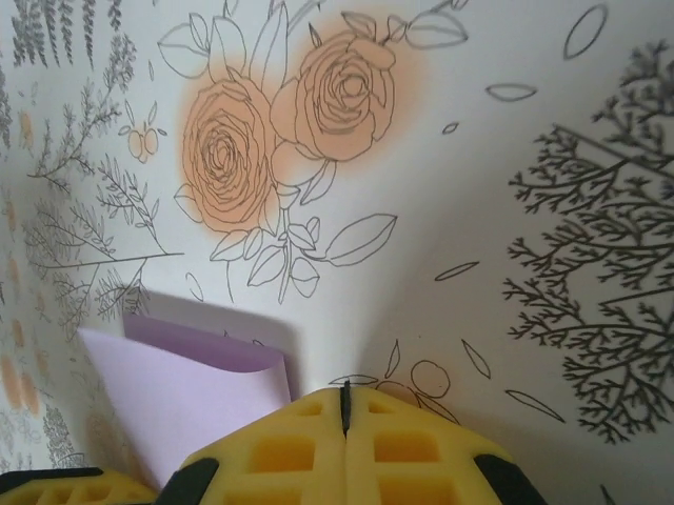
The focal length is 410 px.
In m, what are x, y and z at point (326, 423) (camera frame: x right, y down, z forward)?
(-0.002, 0.030, 0.073)

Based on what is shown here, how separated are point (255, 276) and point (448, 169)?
0.060 metres

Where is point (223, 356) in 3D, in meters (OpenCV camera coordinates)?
(-0.035, 0.031, 0.124)

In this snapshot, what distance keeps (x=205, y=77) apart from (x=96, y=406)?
16.8cm

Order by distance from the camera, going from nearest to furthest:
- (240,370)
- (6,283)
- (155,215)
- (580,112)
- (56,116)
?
(580,112), (240,370), (155,215), (56,116), (6,283)

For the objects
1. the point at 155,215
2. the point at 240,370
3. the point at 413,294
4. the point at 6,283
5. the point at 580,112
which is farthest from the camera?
the point at 6,283

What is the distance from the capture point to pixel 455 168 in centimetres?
7.4

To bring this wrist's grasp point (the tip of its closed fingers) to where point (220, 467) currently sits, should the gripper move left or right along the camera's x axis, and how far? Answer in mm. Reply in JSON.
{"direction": "left", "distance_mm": 19}

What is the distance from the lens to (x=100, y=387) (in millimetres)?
190

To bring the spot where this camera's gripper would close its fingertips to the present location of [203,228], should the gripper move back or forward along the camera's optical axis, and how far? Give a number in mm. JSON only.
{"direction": "forward", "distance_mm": 29}

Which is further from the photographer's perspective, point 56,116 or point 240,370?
point 56,116

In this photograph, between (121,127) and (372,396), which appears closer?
(372,396)

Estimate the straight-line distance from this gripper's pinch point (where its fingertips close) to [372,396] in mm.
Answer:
12

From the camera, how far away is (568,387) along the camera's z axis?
0.223ft

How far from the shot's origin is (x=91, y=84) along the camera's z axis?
0.153 meters

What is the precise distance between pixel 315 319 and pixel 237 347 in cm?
3.4

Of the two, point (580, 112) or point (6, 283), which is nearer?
point (580, 112)

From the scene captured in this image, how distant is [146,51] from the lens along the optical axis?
0.128 meters

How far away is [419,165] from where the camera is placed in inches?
3.09

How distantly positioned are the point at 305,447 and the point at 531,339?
4.3 cm

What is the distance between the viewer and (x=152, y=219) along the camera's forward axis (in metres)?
0.140

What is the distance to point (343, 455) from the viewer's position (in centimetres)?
6.3

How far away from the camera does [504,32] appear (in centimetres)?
6.6

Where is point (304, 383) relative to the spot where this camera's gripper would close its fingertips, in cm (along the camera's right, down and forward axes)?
(-1.0, -0.2, 1.2)

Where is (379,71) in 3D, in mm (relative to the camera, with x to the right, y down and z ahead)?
(8, -36, 81)

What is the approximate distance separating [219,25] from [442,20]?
0.063 metres

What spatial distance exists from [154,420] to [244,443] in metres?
0.112
